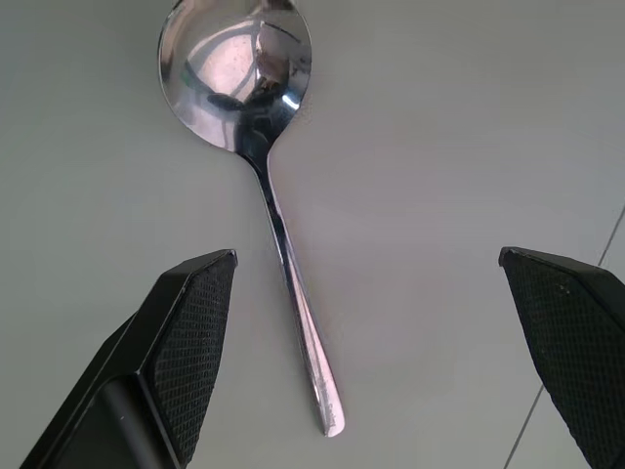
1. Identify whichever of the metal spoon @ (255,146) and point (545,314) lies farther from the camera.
The metal spoon @ (255,146).
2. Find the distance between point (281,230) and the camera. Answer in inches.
5.8 in.
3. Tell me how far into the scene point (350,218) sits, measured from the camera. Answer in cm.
15.6 cm.
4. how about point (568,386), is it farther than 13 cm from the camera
No.
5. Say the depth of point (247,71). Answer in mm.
126 mm.
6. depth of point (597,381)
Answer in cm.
6.7 cm.
